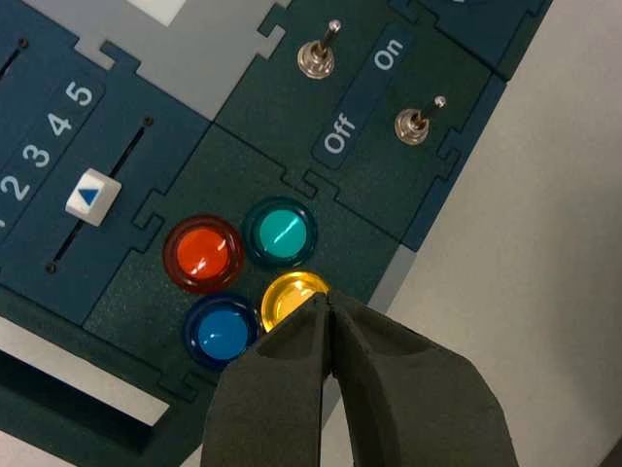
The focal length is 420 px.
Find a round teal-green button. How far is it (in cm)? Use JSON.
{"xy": [280, 233], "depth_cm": 17.5}
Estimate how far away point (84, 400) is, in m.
0.185
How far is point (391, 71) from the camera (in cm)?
19.5
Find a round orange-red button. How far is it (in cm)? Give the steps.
Location: (201, 253)
Edge pixels: (163, 262), (242, 245)
Apparent span = √((242 - 163)² + (262 - 245)²) = 81 px
True span ≈ 3.2 cm
Depth = focal length · true span / apparent span = 420 · 3.2 / 81 = 16.6 cm
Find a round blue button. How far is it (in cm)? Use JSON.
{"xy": [222, 332], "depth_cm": 16.9}
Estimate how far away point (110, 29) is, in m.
0.173
